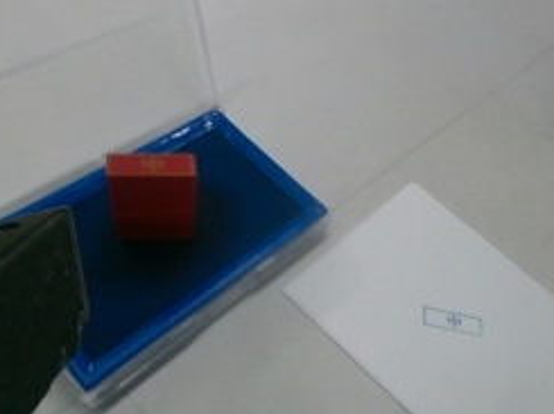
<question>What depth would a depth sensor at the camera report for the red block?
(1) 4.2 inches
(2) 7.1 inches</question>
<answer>(2) 7.1 inches</answer>
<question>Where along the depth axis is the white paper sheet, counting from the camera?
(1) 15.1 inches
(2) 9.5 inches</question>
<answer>(2) 9.5 inches</answer>
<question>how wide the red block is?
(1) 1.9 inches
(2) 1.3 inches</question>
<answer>(2) 1.3 inches</answer>
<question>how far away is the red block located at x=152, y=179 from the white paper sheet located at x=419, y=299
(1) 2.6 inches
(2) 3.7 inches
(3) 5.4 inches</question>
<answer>(3) 5.4 inches</answer>
